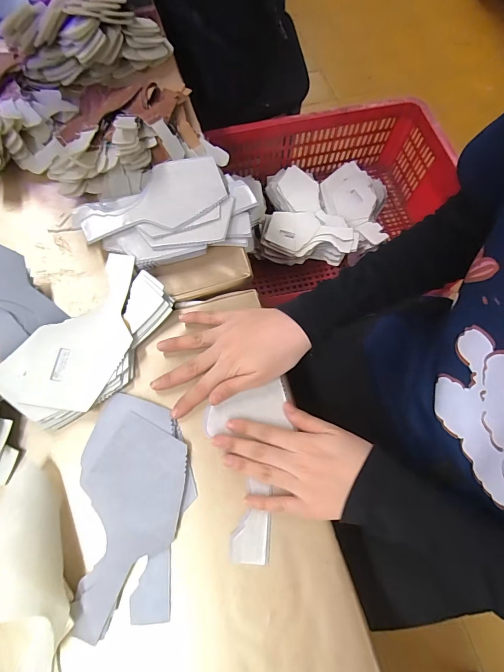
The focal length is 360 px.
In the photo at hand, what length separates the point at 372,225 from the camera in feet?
2.633

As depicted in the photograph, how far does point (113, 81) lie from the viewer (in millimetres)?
521

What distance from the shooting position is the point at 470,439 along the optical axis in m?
0.327

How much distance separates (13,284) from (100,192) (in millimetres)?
159

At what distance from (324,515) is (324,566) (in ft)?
0.147

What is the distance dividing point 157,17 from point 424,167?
600 mm

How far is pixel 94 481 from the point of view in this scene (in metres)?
0.336

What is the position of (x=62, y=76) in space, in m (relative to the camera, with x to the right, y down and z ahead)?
(-0.275, -0.377, 0.487)

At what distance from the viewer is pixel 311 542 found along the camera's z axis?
1.133 feet

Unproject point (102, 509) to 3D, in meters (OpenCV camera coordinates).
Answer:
(-0.139, 0.159, 0.330)

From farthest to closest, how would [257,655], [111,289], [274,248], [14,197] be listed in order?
[274,248]
[14,197]
[111,289]
[257,655]

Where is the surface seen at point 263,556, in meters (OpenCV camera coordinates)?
(0.009, 0.199, 0.336)

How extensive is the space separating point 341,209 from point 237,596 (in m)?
0.745

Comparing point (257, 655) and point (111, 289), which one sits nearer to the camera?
point (257, 655)

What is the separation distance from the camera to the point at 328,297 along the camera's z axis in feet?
1.233

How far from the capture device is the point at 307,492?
341 mm

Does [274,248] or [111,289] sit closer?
[111,289]

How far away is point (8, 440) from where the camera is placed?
13.77 inches

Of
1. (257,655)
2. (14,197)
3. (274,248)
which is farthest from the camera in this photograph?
(274,248)

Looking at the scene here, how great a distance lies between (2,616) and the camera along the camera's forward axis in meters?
0.256

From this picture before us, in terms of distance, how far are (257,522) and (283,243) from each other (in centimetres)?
56.6

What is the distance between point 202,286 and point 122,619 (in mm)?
328
